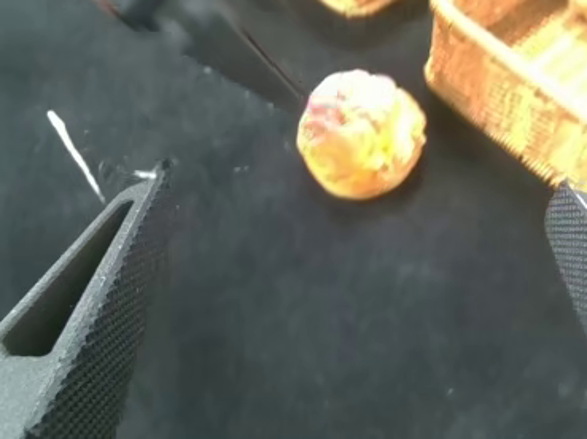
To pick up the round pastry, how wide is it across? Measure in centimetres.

7.5cm

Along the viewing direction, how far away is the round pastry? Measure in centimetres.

29.9cm

